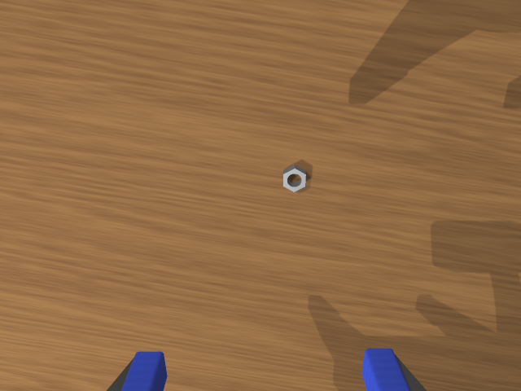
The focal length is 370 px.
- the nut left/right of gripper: Right
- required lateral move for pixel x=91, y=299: Left
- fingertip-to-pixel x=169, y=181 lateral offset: Left 6cm
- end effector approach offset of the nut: 12cm
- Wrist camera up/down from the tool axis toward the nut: Up
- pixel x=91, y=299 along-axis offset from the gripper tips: 13cm
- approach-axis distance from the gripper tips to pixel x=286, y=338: 12cm
